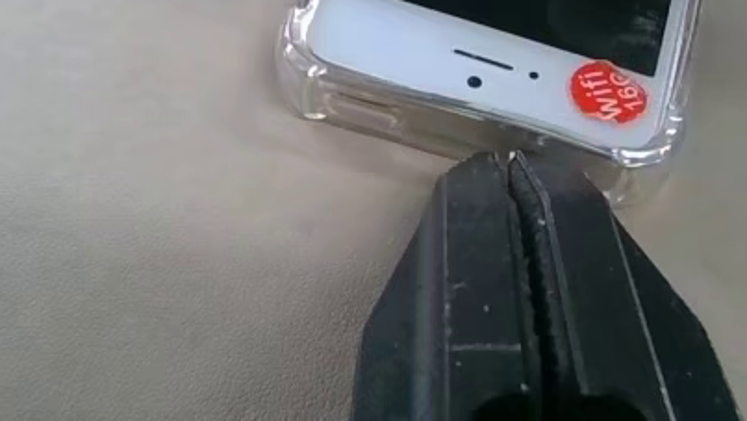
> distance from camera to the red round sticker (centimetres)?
10.6 centimetres.
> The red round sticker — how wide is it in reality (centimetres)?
1.2 centimetres.
